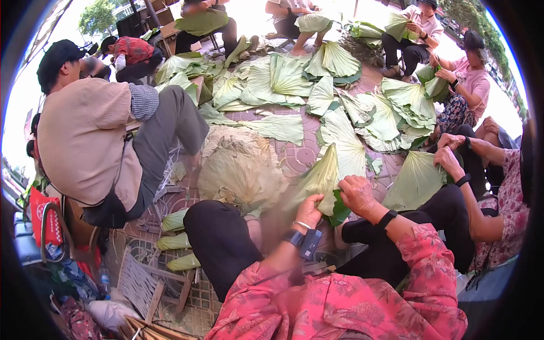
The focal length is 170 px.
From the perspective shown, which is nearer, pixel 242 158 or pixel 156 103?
pixel 156 103

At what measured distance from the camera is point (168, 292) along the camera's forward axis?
0.557m

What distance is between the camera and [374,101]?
3.018 ft

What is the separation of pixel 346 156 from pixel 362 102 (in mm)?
430

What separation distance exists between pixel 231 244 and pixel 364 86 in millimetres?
1259

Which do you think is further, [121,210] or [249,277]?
[121,210]

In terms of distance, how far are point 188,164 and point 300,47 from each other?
1.237 m

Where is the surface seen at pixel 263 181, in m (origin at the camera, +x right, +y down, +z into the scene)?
(-0.018, 0.079, 0.763)

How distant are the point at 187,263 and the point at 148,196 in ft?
1.053

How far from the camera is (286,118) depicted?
0.969 metres

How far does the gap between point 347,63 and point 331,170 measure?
1.040m

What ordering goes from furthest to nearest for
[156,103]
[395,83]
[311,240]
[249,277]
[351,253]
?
[395,83]
[351,253]
[156,103]
[311,240]
[249,277]

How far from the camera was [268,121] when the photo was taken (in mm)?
972

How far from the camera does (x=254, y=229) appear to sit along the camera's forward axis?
621 mm

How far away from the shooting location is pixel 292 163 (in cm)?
83.6

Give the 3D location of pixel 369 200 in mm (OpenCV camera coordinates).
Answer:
(248, 90, 367)

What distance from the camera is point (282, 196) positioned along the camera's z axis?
2.450 feet

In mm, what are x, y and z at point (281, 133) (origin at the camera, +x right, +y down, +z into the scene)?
(72, -158, 920)

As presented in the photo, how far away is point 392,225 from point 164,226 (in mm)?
833

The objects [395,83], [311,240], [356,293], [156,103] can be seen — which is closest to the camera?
[356,293]

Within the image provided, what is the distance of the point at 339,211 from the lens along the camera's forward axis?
0.591 m

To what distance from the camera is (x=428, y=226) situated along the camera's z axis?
0.241 m

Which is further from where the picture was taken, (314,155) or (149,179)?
(314,155)
